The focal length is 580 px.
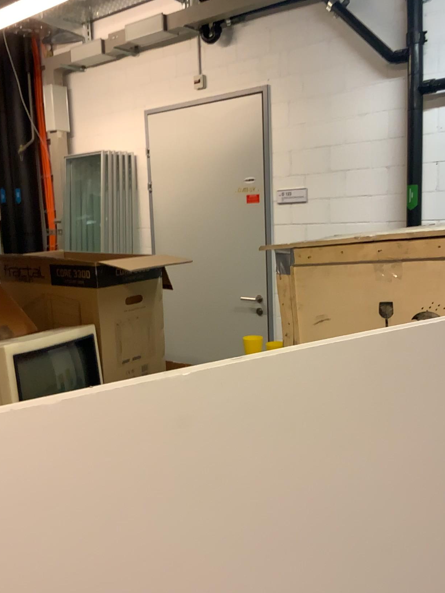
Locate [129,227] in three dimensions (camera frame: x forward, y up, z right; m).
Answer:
(4.37, 0.52, -0.70)

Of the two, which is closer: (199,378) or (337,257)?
(199,378)

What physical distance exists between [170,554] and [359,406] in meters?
0.35

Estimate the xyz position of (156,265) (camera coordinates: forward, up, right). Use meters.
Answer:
(2.19, 0.12, -0.25)

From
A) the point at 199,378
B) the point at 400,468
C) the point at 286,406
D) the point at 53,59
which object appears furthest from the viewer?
the point at 53,59

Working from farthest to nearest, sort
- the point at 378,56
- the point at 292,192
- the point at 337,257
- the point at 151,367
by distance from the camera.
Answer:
1. the point at 292,192
2. the point at 378,56
3. the point at 151,367
4. the point at 337,257

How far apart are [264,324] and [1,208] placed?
89.6 inches

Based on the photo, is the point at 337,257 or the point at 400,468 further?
the point at 337,257

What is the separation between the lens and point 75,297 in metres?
2.04

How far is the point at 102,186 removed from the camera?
443 cm

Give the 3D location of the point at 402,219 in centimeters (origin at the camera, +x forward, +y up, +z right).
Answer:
(310, 42, 97)

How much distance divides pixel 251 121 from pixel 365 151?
2.69 ft

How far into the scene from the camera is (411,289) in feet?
4.96

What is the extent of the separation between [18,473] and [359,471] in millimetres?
504

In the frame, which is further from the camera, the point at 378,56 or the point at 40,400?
the point at 378,56

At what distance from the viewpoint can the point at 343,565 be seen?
872 mm

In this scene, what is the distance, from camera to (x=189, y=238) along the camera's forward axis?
411cm

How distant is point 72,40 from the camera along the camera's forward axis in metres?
4.47

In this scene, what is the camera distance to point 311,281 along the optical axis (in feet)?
5.45

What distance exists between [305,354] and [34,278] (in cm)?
149

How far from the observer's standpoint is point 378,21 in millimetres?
3080

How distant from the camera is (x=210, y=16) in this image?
3467 millimetres

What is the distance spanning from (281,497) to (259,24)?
3.34 metres
